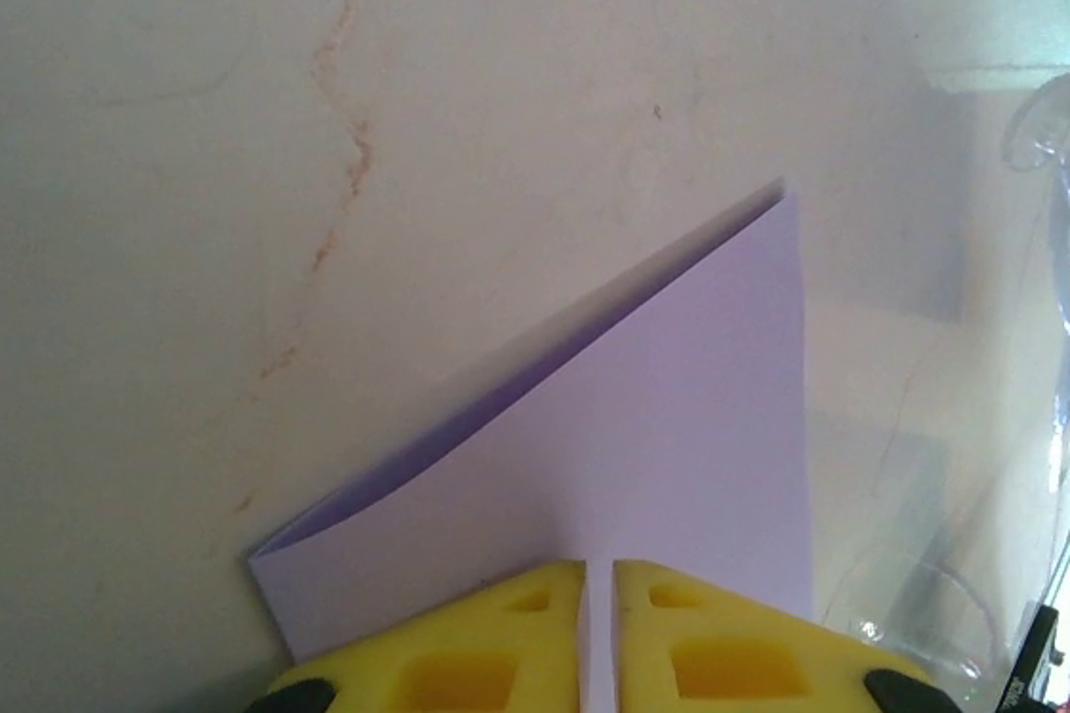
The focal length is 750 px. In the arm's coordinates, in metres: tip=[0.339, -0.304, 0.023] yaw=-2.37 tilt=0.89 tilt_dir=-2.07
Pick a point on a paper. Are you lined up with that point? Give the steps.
Paper: pixel (649, 443)
Where the gripper would land if lowered straight down: (561, 581)
Error right in the image ~ 0.019 m
Error up in the image ~ 0.014 m
Image right, in the arm's axes = (cos(yaw), sin(yaw)) = (cos(-2.37), sin(-2.37)) = (-0.717, -0.697)
Image up, in the arm's axes = (-sin(yaw), cos(yaw)) = (0.697, -0.717)
Move = error right * image right + error up * image up = 0.019 * (-0.717, -0.697) + 0.014 * (0.697, -0.717) = (-0.004, -0.023) m
New position = tip + move = (0.339, -0.304) + (-0.004, -0.023) = (0.335, -0.327) m
Distance to move = sqrt((-0.004)**2 + (-0.023)**2) = 0.023 m
Lined up (within 0.02 m)? 0.023 >= 0.02, so no
